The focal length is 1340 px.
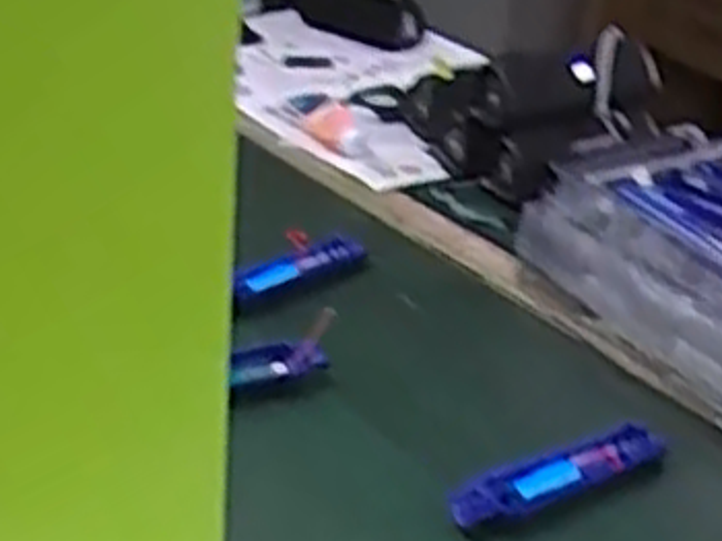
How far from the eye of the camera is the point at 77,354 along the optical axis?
54.8 cm

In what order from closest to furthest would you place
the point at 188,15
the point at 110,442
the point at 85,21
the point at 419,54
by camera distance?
the point at 85,21, the point at 188,15, the point at 110,442, the point at 419,54

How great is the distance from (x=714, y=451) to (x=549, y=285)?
0.259 m

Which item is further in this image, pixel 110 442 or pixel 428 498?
pixel 428 498

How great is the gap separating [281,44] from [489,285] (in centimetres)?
68.3

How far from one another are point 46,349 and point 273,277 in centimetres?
52.9

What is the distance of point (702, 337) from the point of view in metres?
0.938

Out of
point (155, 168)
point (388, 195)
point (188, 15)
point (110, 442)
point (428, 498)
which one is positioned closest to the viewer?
point (188, 15)

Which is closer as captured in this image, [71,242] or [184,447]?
[71,242]

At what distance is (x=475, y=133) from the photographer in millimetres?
1273

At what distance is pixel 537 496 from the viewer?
0.820 metres

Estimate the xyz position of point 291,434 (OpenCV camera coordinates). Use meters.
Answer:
(-0.043, 0.102, 0.842)

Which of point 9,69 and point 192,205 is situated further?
point 192,205

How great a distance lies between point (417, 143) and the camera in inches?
54.93

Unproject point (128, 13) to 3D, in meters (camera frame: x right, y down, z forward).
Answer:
(-0.063, -0.069, 0.366)

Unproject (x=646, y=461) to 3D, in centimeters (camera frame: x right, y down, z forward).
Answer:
(18.5, 12.3, 86.4)

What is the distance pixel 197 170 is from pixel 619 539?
43.6 centimetres

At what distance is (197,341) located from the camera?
588 millimetres

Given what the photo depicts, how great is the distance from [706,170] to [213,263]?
0.669 metres

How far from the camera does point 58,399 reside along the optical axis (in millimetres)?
559

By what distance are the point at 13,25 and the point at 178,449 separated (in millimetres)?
322

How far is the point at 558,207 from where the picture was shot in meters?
1.079

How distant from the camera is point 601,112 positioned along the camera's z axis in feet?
4.183
